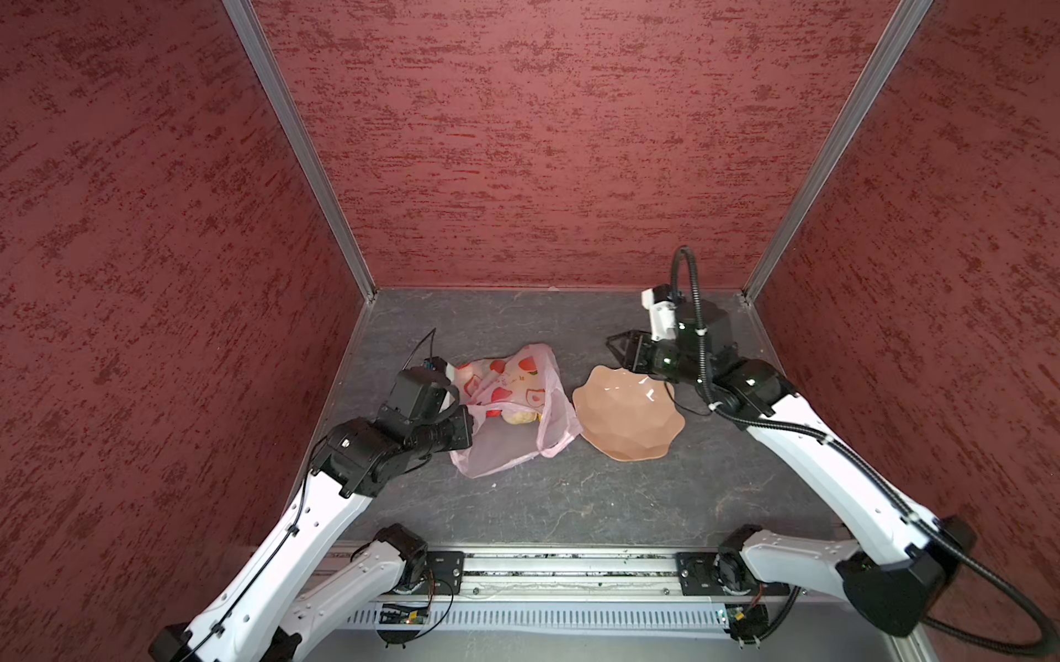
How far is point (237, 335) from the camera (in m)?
0.735
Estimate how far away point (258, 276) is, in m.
0.783
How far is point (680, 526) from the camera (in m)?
0.818
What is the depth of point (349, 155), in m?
0.940
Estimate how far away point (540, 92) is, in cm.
82.5
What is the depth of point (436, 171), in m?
0.967
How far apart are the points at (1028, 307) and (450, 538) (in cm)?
100.0
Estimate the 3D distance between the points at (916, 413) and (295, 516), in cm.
98.6
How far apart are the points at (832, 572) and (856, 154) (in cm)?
84.7
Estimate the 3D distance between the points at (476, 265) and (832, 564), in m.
1.017
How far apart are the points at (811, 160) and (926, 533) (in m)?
0.861
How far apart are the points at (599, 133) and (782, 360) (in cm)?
80.0
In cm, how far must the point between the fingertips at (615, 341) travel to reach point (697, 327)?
23.0
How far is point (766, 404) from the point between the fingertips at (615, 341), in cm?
29.3
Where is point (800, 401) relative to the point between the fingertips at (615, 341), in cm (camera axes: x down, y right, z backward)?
6.5, 17.8, 24.6
